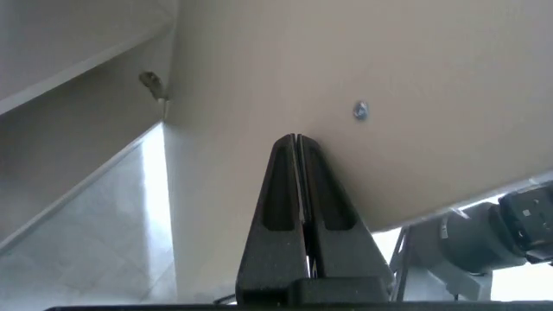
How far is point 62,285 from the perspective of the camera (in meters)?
0.53

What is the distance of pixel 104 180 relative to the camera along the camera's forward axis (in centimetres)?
64.7

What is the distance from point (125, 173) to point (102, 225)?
0.427 feet

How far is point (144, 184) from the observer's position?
0.68 meters

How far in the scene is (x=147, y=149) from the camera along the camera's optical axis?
720 millimetres

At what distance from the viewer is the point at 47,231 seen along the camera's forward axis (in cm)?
55.8

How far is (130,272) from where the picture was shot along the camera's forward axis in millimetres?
589

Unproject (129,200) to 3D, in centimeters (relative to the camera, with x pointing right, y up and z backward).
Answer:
(-33.9, -9.8, -64.9)

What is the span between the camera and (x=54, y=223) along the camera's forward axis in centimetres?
57.2

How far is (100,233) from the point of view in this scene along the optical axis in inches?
23.50

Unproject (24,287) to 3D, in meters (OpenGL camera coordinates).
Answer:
(-0.460, -0.236, -0.511)

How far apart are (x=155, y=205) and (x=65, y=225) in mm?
177

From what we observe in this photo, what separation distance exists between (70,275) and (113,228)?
11.2 centimetres

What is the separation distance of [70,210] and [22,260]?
0.12 metres

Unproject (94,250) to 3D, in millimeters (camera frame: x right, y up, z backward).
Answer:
(-376, -192, -580)

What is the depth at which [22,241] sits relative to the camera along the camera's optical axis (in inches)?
21.14
